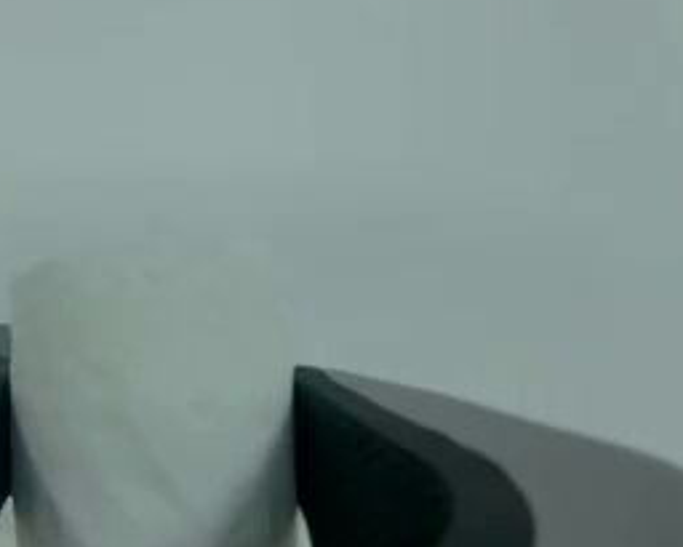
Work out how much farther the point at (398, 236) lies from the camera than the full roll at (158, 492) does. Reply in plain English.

About 21.8 cm.

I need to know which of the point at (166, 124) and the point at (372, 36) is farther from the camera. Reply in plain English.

Farther: the point at (372, 36)

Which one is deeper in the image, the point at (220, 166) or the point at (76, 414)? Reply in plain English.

The point at (220, 166) is farther.

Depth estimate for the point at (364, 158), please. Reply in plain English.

Looks like 29.1 cm.

